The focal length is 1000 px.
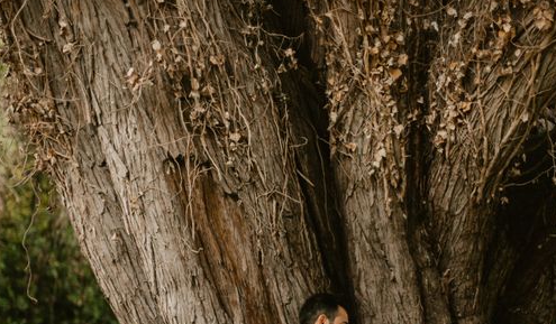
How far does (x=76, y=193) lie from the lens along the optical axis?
19.2 ft

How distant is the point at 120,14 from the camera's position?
220 inches

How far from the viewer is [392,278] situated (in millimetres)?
5696

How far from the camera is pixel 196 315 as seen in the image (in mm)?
5514

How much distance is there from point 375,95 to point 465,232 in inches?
39.9

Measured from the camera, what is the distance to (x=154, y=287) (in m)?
5.62

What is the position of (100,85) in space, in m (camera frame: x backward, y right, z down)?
(-5.63, -0.99, -0.43)

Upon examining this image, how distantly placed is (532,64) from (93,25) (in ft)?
7.89

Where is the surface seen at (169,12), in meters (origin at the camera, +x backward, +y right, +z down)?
(-5.49, -0.59, -0.81)

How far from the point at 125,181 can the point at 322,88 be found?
4.41ft

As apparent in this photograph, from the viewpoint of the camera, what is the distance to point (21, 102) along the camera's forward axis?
5879 mm

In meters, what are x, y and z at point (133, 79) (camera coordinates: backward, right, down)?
(-5.38, -0.77, -0.44)

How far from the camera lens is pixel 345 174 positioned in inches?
226

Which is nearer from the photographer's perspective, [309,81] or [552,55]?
[552,55]

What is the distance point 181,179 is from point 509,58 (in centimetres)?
188

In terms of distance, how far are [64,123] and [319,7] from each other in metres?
1.61

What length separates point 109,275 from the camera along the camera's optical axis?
5794 millimetres

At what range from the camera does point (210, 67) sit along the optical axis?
17.8ft

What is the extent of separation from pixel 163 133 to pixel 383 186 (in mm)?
1252
